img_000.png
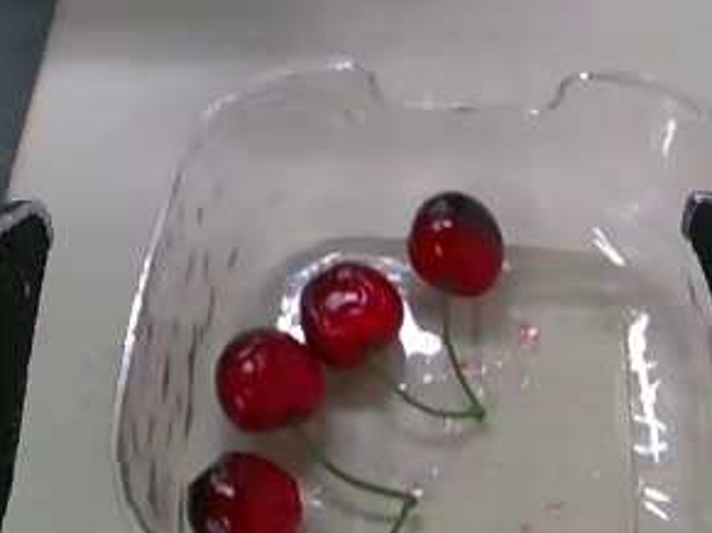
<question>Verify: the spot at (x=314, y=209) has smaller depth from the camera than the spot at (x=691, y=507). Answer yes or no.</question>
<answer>No.</answer>
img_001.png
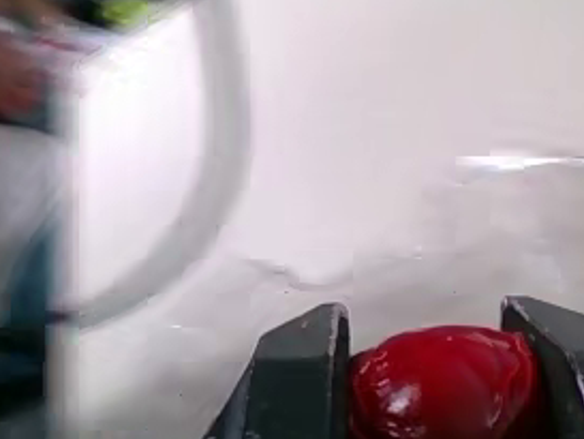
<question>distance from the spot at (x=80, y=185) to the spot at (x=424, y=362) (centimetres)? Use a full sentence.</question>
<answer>The Euclidean distance from the spot at (x=80, y=185) to the spot at (x=424, y=362) measures 50.9 centimeters.</answer>
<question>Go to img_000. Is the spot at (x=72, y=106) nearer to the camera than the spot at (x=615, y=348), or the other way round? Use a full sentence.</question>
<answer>Comparing the spot at (x=615, y=348) with the spot at (x=72, y=106), the nearer to the camera is the spot at (x=615, y=348).</answer>
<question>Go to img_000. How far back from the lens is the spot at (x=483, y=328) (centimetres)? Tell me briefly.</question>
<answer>The spot at (x=483, y=328) sits 30.8 centimeters from the camera.</answer>
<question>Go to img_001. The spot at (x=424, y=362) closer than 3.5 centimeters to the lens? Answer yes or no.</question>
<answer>No.</answer>
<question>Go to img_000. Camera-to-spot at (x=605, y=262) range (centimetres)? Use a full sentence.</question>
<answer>The distance between the lens and the spot at (x=605, y=262) is 31.1 centimeters.</answer>
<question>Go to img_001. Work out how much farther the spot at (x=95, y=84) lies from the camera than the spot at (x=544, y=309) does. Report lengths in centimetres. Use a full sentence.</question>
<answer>The camera's distance to the spot at (x=95, y=84) is greater than its distance to the spot at (x=544, y=309) by 60.8 centimeters.</answer>
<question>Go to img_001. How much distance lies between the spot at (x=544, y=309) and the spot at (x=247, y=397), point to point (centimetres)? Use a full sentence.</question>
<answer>The spot at (x=544, y=309) and the spot at (x=247, y=397) are 3.4 centimeters apart.</answer>
